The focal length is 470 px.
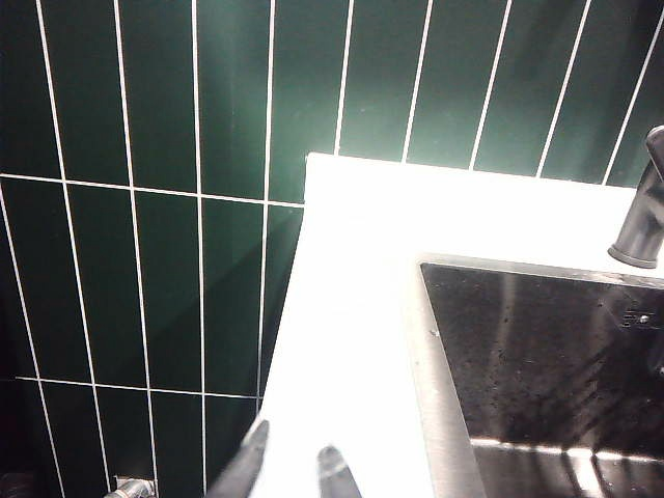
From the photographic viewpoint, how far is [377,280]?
39.4 centimetres

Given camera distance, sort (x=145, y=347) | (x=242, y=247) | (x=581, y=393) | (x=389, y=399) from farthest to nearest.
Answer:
(x=145, y=347) → (x=242, y=247) → (x=581, y=393) → (x=389, y=399)

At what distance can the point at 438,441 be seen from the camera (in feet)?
0.80

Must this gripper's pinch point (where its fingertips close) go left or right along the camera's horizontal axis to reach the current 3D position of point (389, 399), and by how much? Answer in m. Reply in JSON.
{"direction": "right", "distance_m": 0.037}

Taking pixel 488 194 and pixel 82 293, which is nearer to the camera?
pixel 488 194

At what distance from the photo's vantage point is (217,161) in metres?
0.54

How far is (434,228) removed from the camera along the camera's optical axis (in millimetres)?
521

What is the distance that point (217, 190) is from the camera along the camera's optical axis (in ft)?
1.80

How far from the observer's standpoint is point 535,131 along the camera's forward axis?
51.7 cm

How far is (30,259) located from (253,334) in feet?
0.95

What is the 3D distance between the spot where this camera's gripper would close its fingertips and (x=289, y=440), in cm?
15.2

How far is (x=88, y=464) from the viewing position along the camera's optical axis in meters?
0.74

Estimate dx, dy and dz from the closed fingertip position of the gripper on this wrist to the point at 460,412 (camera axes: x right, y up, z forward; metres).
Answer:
(0.076, -0.053, 0.171)

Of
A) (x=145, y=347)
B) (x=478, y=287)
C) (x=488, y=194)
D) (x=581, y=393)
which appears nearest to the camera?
(x=478, y=287)

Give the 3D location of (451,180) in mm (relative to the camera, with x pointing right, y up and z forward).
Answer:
(126, 80, 535)

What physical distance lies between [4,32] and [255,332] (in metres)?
0.43

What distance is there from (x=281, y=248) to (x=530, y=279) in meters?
0.29

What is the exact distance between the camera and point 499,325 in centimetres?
45.3

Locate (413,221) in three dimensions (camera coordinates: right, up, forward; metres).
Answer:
(0.082, 0.033, 0.533)

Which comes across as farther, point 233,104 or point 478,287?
point 233,104

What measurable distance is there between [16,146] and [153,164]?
0.500ft

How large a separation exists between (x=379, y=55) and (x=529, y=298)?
28.4 cm

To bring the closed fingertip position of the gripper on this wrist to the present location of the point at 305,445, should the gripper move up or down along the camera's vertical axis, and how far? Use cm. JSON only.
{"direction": "down", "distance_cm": 5.9}

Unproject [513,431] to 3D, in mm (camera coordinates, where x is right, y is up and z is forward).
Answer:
(185, -194, 508)

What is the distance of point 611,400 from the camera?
487 millimetres

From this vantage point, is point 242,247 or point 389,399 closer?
point 389,399

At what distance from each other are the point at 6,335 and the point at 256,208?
39.8cm
